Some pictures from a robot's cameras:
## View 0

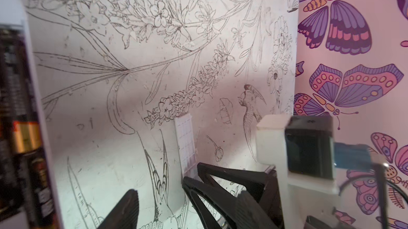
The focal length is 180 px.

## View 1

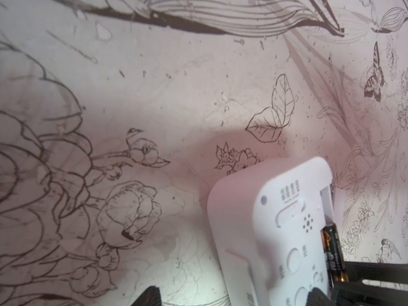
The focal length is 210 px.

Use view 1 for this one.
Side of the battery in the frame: right.
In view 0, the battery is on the left.
